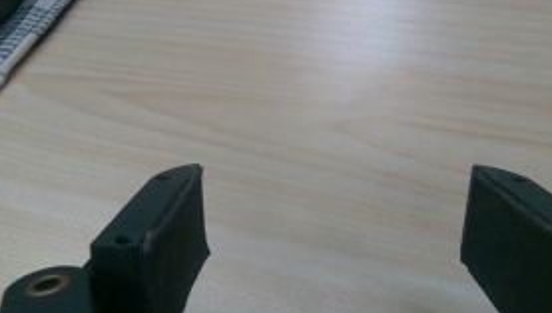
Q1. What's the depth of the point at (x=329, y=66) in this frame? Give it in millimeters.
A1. approx. 188 mm

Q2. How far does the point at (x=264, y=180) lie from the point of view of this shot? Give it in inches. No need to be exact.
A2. approx. 6 in

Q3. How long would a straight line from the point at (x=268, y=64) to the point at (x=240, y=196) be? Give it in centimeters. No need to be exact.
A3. approx. 7 cm

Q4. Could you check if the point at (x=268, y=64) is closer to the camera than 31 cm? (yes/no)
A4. yes

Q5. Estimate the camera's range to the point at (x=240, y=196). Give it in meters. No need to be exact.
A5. approx. 0.15 m

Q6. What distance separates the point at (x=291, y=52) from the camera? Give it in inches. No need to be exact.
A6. approx. 8 in

